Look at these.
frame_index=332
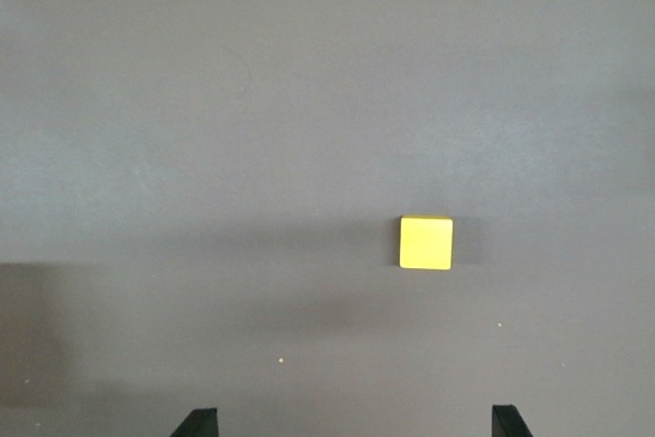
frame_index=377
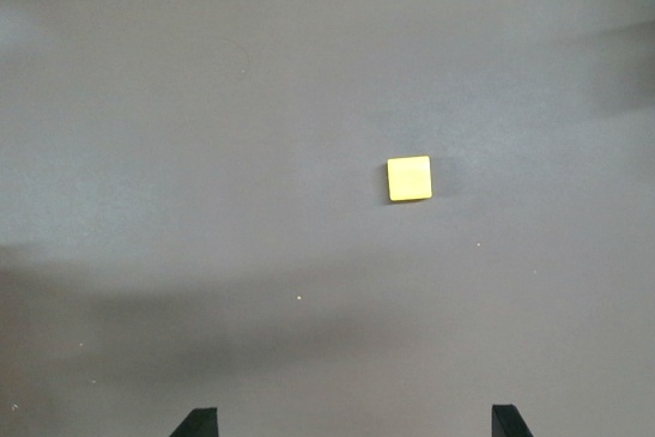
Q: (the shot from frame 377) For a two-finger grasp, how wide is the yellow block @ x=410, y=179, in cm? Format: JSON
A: {"answer_cm": 5.4}
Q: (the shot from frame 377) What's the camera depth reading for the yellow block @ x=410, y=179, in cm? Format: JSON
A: {"answer_cm": 55.4}
